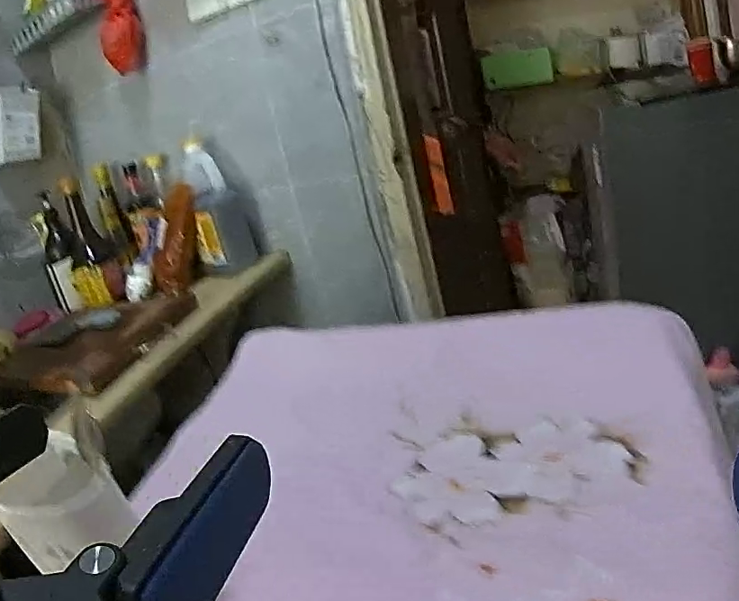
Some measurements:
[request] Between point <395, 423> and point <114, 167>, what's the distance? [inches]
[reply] 37.1 in
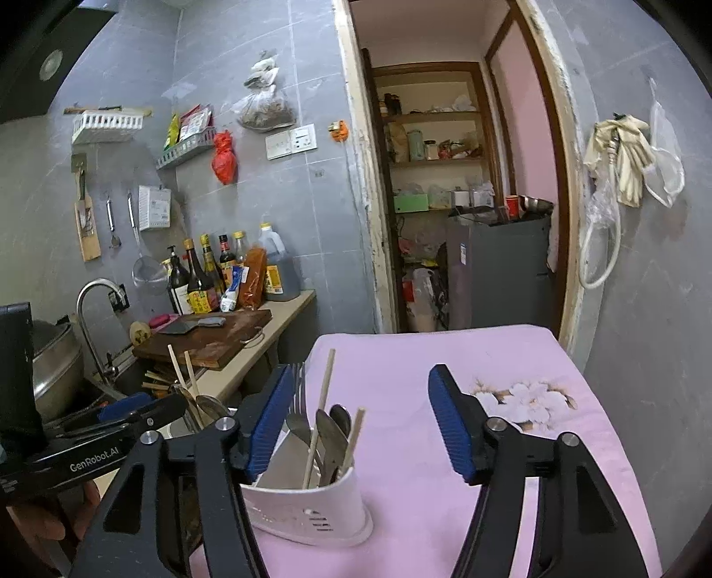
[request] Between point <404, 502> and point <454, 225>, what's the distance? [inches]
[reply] 53.1 in
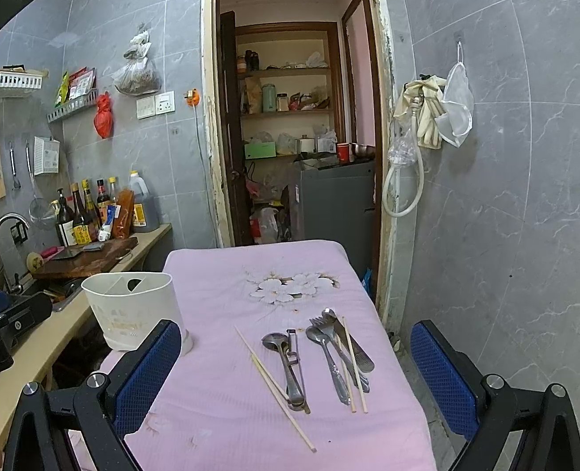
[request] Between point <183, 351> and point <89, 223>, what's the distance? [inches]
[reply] 33.1 in
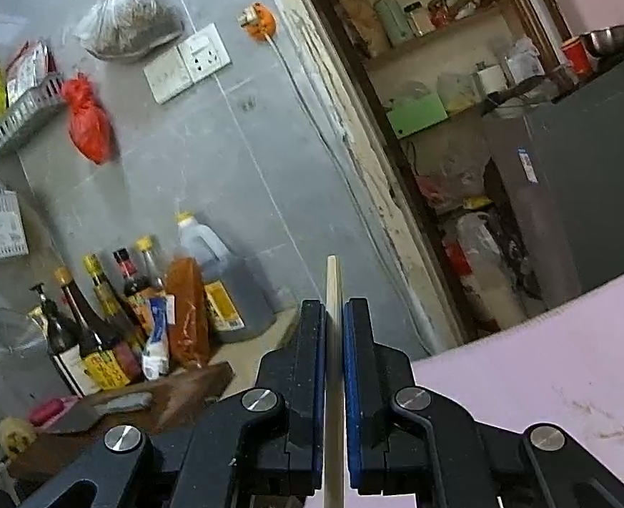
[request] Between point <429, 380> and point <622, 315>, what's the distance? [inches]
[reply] 7.9 in
